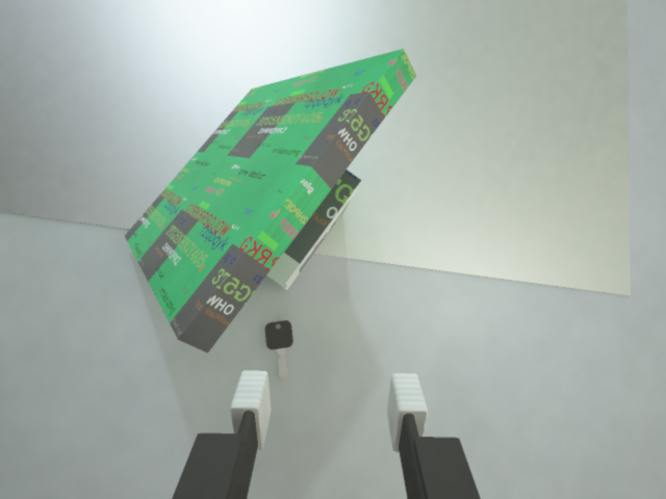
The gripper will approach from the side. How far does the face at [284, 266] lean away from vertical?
Approximately 90 deg
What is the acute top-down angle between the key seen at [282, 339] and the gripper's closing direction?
Approximately 82 deg
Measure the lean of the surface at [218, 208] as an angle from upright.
Approximately 38 deg
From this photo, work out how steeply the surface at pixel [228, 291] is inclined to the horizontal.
Approximately 38 deg
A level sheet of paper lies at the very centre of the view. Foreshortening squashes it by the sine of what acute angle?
Approximately 80 deg
